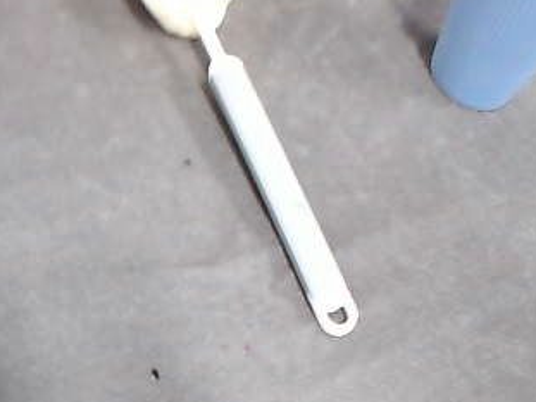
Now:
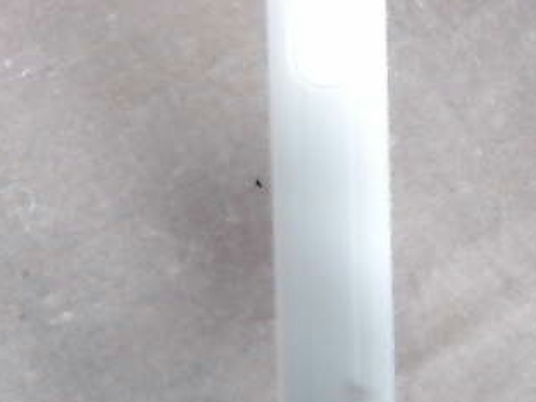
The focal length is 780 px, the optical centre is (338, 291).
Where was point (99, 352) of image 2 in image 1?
[24, 273]
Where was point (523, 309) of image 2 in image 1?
[408, 289]
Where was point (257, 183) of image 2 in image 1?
[187, 162]
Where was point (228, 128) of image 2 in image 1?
[162, 117]
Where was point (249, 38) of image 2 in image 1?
[184, 57]
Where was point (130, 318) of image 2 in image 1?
[58, 249]
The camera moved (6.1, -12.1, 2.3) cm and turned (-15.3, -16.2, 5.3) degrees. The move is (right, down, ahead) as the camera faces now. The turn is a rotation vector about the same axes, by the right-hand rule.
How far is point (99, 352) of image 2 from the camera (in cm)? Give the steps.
In image 1: (24, 273)
Lens distortion: small
Corrected for the turn = (24, 273) rotated by (15.3, 16.2, -5.3) degrees = (244, 85)
Parallax in y = 85 - 352 = -267 px
Pixels from centre = 85 - 291 = -206 px
Depth = (focal length × move down - pixels from centre × move ahead) / parallax = (780 × (-12.1) - (-206) × 2.3) / (-267) = (-9438 - (-473.8)) / (-267) = -8964.2 / (-267) = 33.6 cm
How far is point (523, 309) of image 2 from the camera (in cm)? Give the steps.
In image 1: (408, 289)
Lens distortion: small
Corrected for the turn = (408, 289) rotated by (15.3, 16.2, -5.3) degrees = (640, 48)
Parallax in y = 48 - 309 = -261 px
Pixels from centre = 48 - 291 = -243 px
Depth = (focal length × move down - pixels from centre × move ahead) / parallax = (780 × (-12.1) - (-243) × 2.3) / (-261) = (-9438 - (-558.9)) / (-261) = -8879.1 / (-261) = 34.0 cm
